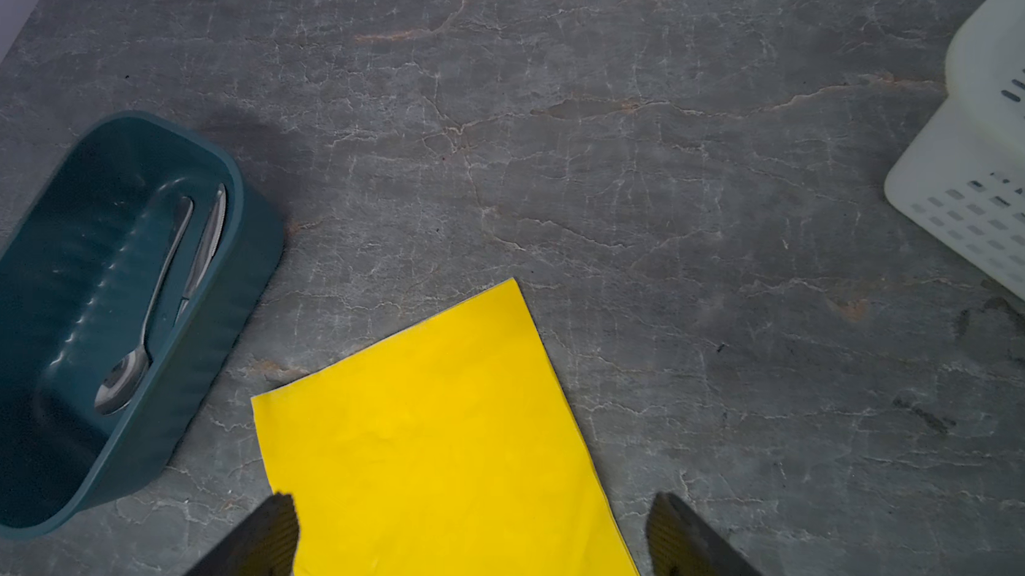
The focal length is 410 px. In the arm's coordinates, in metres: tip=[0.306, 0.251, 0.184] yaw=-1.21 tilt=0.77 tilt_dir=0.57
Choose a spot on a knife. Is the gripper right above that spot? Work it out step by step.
Knife: pixel (216, 216)
Going straight down, the gripper lands at: (519, 450)
Error right in the picture ≈ -0.242 m
Error up in the picture ≈ 0.165 m
Picture right, in the arm's axes = (cos(yaw), sin(yaw)) = (cos(-1.21), sin(-1.21)) = (0.353, -0.936)
Picture up, in the arm's axes = (-sin(yaw), cos(yaw)) = (0.936, 0.353)
Move = error right × picture right + error up × picture up = -0.242 × (0.353, -0.936) + 0.165 × (0.936, 0.353) = (0.069, 0.285) m
Goal = tip + move = (0.306, 0.251) + (0.069, 0.285) = (0.375, 0.536) m
Distance to move = √(0.069² + 0.285²) = 0.293 m
Lined up (within 0.02 m)? 0.293 ≥ 0.02, so no
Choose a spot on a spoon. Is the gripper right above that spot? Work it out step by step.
Spoon: pixel (115, 393)
Going straight down, the gripper lands at: (519, 450)
Error right in the picture ≈ -0.296 m
Error up in the picture ≈ 0.032 m
Picture right, in the arm's axes = (cos(yaw), sin(yaw)) = (cos(-1.21), sin(-1.21)) = (0.353, -0.936)
Picture up, in the arm's axes = (-sin(yaw), cos(yaw)) = (0.936, 0.353)
Move = error right × picture right + error up × picture up = -0.296 × (0.353, -0.936) + 0.032 × (0.936, 0.353) = (-0.075, 0.288) m
Goal = tip + move = (0.306, 0.251) + (-0.075, 0.288) = (0.231, 0.539) m
Distance to move = √((-0.075)² + 0.288²) = 0.298 m
Lined up (within 0.02 m)? 0.298 ≥ 0.02, so no
